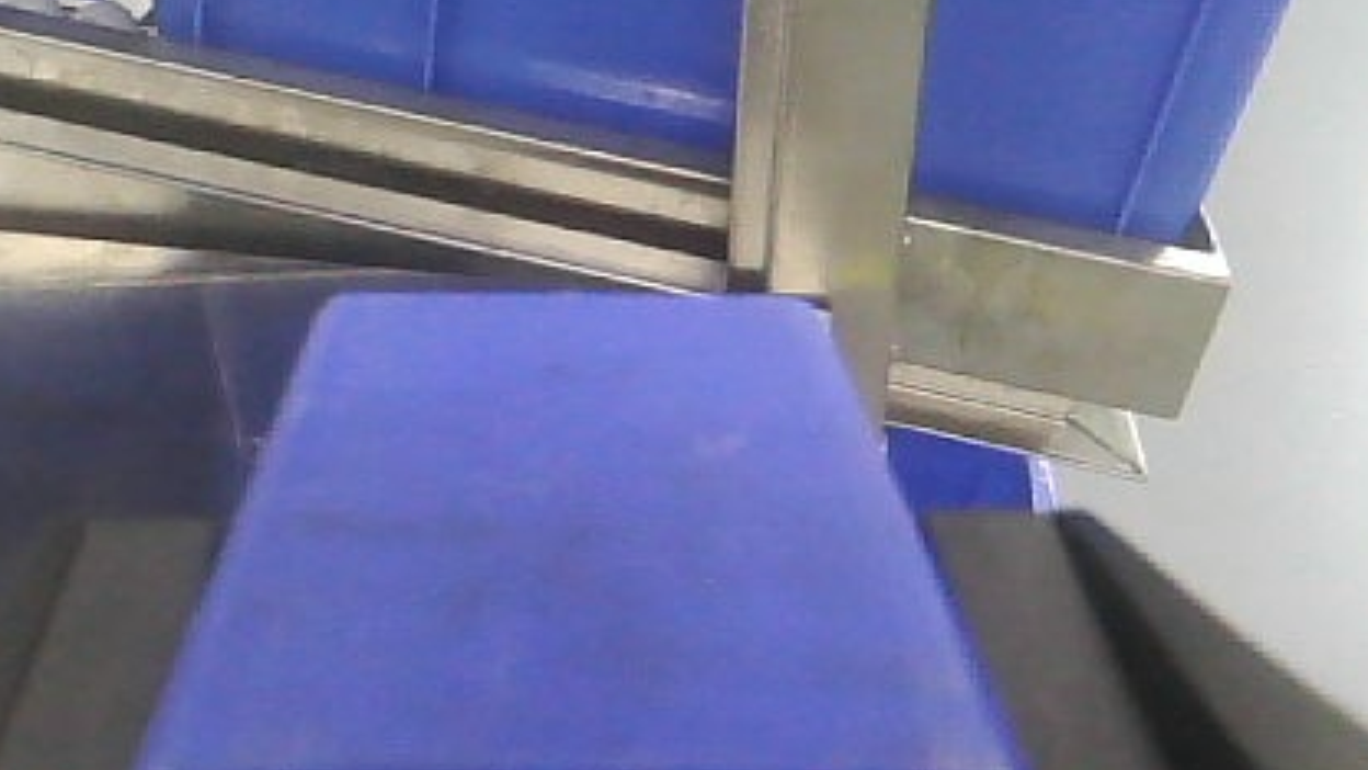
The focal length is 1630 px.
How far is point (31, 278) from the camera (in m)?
0.618
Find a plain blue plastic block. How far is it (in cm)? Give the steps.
Location: (580, 712)
Opposite edges: (182, 659), (971, 659)
Apparent span = 971 - 182 = 789 px
Actual span ≈ 3.9 cm
Depth = focal length * actual span / apparent span = 1630 * 3.9 / 789 = 8.1 cm
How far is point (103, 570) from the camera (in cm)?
9.9
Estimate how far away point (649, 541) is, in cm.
9.1
